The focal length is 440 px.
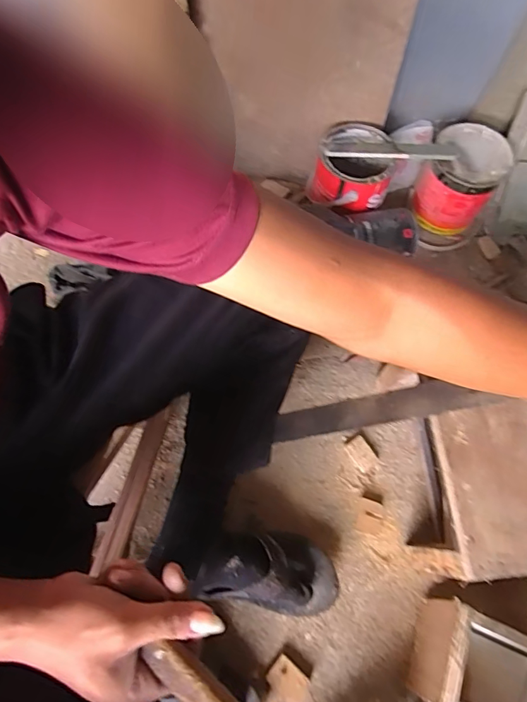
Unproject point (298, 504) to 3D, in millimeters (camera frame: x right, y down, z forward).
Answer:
(58, 256, 738)

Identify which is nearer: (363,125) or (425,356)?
(425,356)

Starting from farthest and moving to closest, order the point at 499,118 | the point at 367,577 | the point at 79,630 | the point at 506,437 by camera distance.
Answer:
the point at 499,118, the point at 367,577, the point at 506,437, the point at 79,630

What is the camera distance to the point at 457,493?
1.805 ft

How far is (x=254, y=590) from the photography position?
0.606 metres

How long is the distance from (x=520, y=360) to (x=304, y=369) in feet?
1.753

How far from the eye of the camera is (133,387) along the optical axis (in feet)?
1.646

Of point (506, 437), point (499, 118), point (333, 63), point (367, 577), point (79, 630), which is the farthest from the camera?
point (499, 118)

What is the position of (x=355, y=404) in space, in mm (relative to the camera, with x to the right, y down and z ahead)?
(120, 69, 577)

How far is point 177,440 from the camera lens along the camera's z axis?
797 millimetres

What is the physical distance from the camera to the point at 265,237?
24.9cm

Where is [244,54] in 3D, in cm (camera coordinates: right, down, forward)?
(-3.5, -53.2, 79.6)

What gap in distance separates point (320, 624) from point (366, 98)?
3.006 feet

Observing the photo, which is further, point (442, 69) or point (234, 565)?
point (442, 69)

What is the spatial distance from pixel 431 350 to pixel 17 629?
329 mm

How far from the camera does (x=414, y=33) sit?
920mm

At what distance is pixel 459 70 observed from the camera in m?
0.934

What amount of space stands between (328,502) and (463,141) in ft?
2.414

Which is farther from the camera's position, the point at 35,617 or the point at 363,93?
the point at 363,93

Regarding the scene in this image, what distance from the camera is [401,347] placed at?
12.14 inches

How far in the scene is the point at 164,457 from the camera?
78.6 centimetres

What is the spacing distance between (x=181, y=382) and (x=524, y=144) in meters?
0.846
